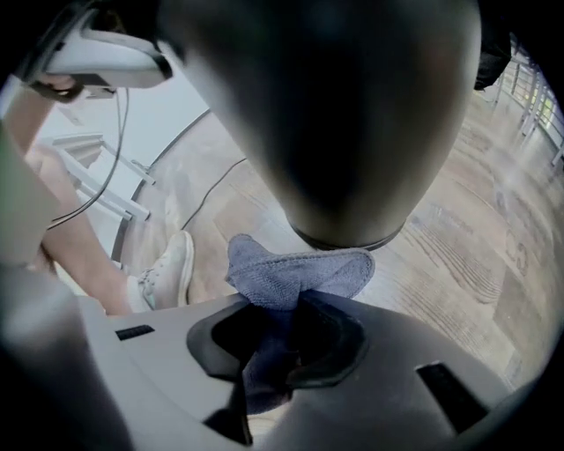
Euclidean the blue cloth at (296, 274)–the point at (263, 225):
18.3 cm
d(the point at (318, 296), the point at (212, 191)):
42.8 cm
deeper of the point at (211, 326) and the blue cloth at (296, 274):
The blue cloth at (296, 274)
